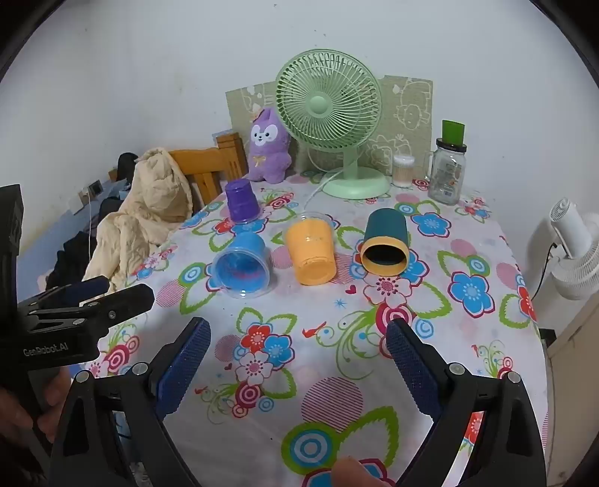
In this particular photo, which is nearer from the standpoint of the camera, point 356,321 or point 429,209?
point 356,321

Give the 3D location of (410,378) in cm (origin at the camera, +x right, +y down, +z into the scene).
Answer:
(4.9, 5.4, 8.2)

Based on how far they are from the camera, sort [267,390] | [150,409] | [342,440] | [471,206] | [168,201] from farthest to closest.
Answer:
[168,201]
[471,206]
[267,390]
[342,440]
[150,409]

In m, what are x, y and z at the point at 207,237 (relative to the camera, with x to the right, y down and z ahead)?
(-0.184, -0.038, 0.442)

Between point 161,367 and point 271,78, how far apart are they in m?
0.70

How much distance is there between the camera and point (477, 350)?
7.52 inches

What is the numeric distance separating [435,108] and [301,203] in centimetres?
43.2

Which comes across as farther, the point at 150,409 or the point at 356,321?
the point at 356,321

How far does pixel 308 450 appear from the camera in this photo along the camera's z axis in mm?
153

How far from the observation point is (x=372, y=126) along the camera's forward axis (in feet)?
1.18

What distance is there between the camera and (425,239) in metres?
0.35

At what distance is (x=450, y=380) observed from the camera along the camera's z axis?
0.06m

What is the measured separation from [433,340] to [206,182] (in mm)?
838

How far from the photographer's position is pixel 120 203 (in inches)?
30.62

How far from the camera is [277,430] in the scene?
171 mm

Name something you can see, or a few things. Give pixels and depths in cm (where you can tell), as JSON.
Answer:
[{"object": "green desk fan", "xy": [330, 115], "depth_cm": 35.3}, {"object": "orange cup", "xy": [312, 249], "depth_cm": 28.6}, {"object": "small cotton-swab jar", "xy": [402, 170], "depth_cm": 48.8}, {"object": "blue cup", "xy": [243, 265], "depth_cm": 34.6}, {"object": "white fan", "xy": [572, 254]}, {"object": "purple cup", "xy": [242, 201], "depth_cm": 43.7}]

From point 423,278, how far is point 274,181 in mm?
463

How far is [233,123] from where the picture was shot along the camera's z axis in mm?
636
